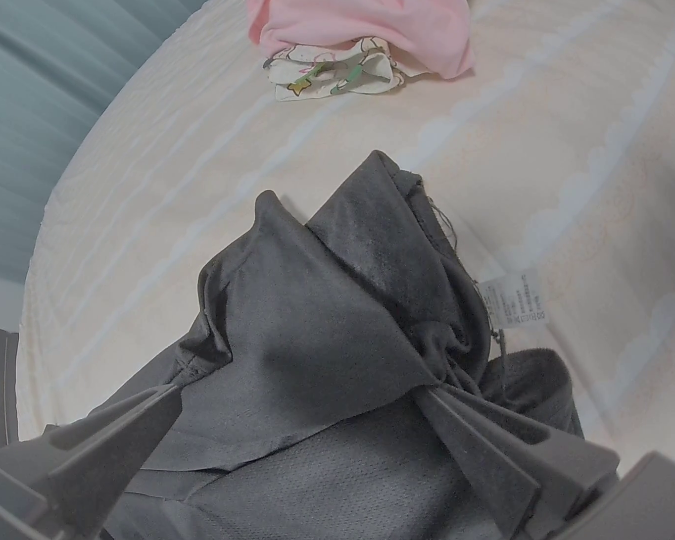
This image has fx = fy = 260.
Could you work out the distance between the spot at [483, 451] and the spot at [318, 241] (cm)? About 10.7cm.
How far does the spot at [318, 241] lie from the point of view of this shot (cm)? About 12.9cm.
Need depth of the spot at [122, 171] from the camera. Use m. About 0.309m.
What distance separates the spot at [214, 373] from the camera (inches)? About 5.3in.
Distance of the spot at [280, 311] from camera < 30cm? Yes.
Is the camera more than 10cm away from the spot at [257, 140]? Yes.
